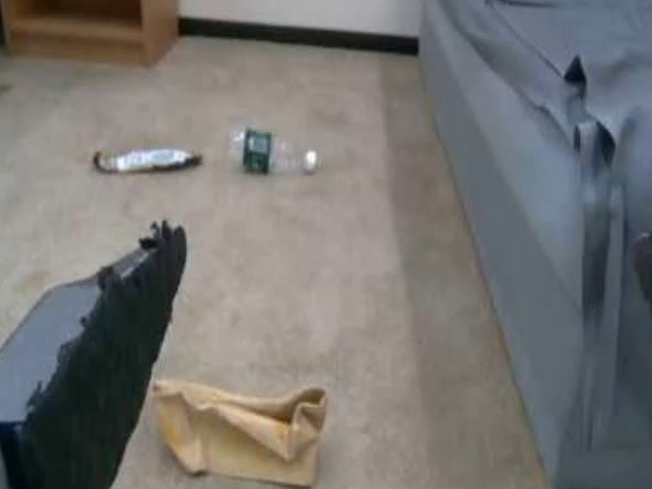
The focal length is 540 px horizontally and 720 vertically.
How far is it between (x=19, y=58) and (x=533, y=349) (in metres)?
1.58

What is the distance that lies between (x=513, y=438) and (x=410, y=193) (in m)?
0.54

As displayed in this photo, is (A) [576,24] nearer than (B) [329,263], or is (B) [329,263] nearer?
(A) [576,24]

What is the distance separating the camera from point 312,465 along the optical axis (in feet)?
1.86

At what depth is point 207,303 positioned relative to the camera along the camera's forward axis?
0.80 m

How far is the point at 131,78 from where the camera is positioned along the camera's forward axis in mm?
1530

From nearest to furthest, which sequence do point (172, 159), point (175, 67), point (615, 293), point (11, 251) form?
point (615, 293), point (11, 251), point (172, 159), point (175, 67)

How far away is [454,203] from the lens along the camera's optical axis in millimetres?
1072

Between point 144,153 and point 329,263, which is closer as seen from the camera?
point 329,263

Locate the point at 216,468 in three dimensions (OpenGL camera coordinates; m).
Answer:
(-0.114, -0.179, -0.580)

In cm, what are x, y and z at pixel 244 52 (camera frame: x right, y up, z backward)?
(-26.1, 46.7, -178.4)

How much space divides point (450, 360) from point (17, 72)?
1355 millimetres

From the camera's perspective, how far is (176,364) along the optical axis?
0.70 meters

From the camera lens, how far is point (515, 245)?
2.143ft

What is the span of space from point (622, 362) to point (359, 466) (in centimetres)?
28.7

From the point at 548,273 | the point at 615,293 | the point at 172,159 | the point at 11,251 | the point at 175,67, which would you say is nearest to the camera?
the point at 615,293

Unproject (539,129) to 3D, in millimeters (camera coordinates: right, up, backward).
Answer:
(226, 91, -556)

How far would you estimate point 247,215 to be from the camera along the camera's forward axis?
1.00 m

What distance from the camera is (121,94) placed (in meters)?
1.44

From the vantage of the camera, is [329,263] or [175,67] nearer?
[329,263]

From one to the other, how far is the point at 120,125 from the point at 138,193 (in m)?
0.30

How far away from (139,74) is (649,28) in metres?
1.30

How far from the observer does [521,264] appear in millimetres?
623
